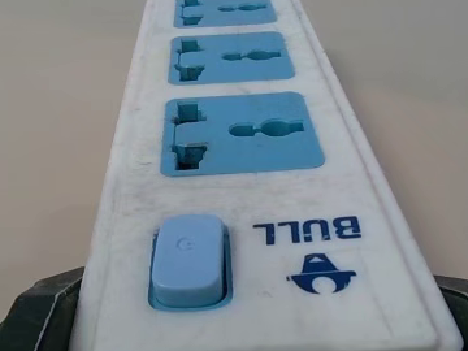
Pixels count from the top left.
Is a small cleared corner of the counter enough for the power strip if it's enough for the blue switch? no
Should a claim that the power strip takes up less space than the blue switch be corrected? yes
